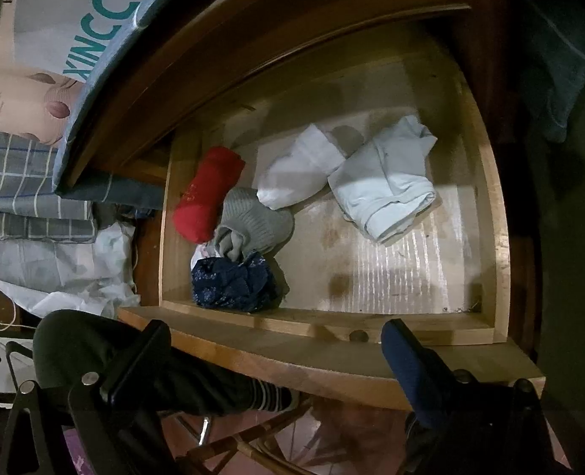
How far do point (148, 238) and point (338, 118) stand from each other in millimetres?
1010

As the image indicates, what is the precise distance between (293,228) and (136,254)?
106.3cm

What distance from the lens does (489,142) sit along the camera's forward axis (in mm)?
128

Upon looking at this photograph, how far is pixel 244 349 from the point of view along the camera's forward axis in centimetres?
14.6

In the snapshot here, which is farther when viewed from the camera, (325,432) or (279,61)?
(325,432)

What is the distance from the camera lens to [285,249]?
0.29 metres

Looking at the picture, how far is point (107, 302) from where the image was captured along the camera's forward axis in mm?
852

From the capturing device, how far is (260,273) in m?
0.24

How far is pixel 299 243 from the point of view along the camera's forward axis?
0.28m

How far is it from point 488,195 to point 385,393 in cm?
13.1

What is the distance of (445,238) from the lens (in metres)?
0.20

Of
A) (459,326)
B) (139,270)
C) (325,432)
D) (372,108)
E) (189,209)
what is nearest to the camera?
(459,326)

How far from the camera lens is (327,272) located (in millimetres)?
255

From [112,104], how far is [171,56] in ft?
0.19

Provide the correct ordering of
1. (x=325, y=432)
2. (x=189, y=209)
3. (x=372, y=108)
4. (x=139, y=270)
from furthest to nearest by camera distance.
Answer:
(x=139, y=270)
(x=325, y=432)
(x=189, y=209)
(x=372, y=108)

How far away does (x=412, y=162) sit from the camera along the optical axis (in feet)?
0.63

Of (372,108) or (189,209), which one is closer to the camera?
(372,108)

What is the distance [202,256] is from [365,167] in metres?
0.22

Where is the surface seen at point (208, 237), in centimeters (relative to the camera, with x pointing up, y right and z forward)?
(0.1, -10.4, 31.0)

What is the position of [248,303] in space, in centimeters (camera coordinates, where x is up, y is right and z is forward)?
(-6.0, -3.9, 23.0)

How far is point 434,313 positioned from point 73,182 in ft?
1.36

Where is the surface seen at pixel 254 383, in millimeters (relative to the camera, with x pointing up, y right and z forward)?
(-252, -64, 399)

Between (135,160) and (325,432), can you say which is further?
(325,432)
